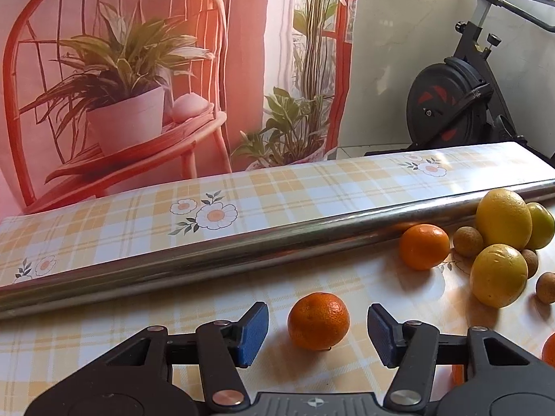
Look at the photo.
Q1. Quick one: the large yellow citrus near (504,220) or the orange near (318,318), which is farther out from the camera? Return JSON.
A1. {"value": "large yellow citrus"}

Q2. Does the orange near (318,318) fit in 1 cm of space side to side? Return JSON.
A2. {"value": false}

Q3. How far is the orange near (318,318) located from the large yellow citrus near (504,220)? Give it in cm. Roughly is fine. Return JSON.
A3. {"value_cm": 18}

